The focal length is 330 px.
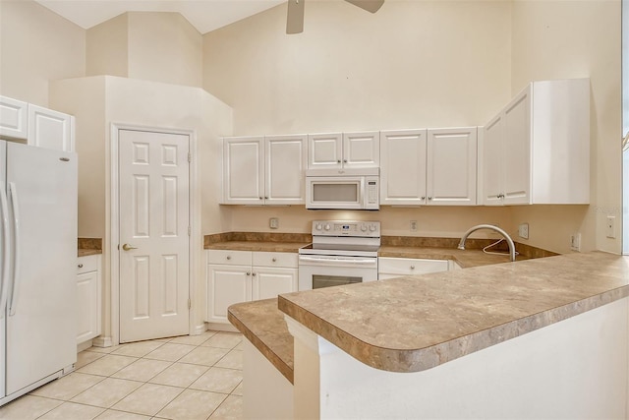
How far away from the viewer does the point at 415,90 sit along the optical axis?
3514mm

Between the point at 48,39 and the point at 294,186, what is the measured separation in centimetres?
271

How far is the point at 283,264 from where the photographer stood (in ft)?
10.8

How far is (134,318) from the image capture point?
311 cm

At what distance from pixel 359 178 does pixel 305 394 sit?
275 centimetres

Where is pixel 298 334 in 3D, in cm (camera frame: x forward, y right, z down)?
(71, -3, 27)

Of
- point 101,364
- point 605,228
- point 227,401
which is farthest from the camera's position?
point 101,364

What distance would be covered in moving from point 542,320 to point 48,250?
2.93 m

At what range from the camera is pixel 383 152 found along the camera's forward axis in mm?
3293

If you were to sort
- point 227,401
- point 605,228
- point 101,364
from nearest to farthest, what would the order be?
1. point 605,228
2. point 227,401
3. point 101,364

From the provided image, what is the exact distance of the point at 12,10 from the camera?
2818 mm

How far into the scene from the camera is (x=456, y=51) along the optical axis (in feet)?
11.2

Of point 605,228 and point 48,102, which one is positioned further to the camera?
point 48,102

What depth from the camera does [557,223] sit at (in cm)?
224

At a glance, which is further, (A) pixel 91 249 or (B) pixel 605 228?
(A) pixel 91 249

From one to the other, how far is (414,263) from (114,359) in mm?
2720

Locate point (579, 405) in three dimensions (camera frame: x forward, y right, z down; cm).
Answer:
(103, 83, 61)

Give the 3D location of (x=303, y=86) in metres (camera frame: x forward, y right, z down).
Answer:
(3.80, -0.13, -1.43)

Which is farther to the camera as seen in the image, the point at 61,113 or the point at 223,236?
the point at 223,236

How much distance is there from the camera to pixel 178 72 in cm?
369

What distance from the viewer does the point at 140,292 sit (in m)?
3.13

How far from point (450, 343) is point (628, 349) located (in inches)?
45.6

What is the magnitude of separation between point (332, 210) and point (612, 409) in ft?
8.72
